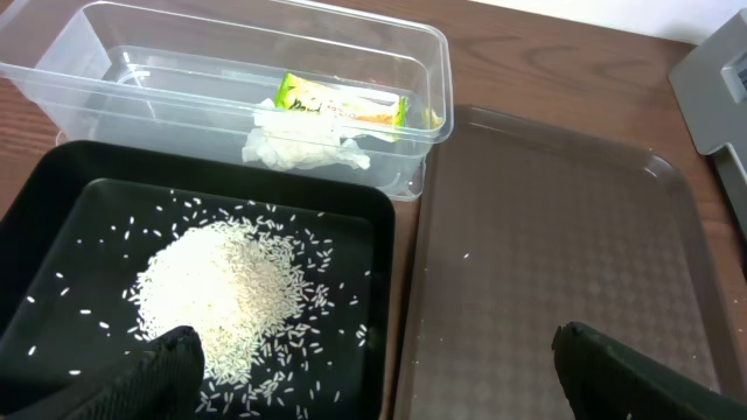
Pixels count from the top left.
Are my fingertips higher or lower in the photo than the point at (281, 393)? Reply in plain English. The fingertips are higher in the photo.
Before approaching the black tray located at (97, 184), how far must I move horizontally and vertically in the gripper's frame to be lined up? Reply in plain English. The sideways and vertical offset from the gripper's axis to the black tray located at (97, 184) is 9.3 inches to the left and 1.9 inches down.
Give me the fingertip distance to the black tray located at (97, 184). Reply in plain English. Measured at the fingertips, my distance to the black tray located at (97, 184) is 13.0 inches.
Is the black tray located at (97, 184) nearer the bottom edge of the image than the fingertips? No.
